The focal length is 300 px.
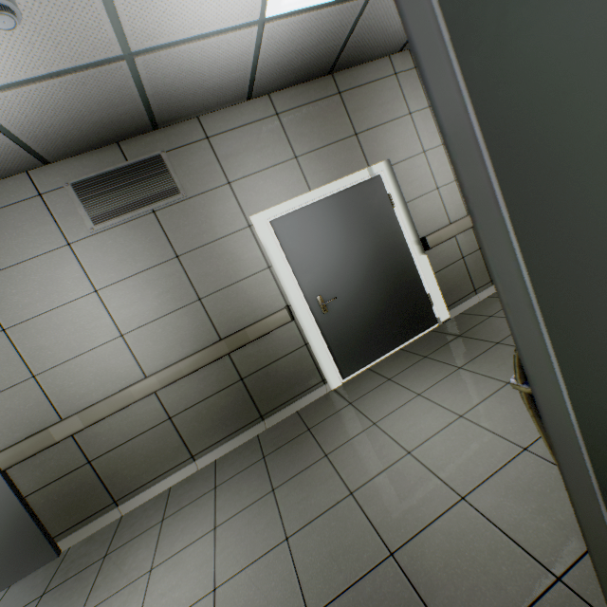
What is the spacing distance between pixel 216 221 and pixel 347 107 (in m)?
2.05

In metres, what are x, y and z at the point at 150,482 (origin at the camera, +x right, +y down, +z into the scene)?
(-1.58, 1.84, 3.12)

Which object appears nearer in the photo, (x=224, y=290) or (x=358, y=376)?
(x=224, y=290)

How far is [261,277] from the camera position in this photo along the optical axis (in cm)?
335

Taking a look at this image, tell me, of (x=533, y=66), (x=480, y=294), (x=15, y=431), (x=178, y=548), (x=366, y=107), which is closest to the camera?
(x=533, y=66)

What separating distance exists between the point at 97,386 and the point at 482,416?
11.1 feet

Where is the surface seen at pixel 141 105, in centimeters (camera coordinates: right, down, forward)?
(-137, -167, 256)

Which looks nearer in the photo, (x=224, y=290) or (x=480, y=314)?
(x=224, y=290)

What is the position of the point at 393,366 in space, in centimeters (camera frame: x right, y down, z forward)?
(103, 73, 350)

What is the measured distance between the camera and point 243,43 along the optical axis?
2.40m

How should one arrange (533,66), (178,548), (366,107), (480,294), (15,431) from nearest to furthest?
(533,66), (178,548), (15,431), (366,107), (480,294)

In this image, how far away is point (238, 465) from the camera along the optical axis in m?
2.99

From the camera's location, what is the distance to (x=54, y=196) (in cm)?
280

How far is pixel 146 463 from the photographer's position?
3.11m

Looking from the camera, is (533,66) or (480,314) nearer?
(533,66)

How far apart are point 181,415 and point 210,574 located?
151cm

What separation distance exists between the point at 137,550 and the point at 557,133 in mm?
3483

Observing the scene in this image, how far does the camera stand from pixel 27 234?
2.76 metres

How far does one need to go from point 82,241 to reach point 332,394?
299cm

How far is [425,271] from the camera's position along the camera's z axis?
12.8 feet

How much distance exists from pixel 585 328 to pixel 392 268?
135 inches

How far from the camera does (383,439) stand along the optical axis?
2434 millimetres

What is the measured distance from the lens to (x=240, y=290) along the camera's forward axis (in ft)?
10.8
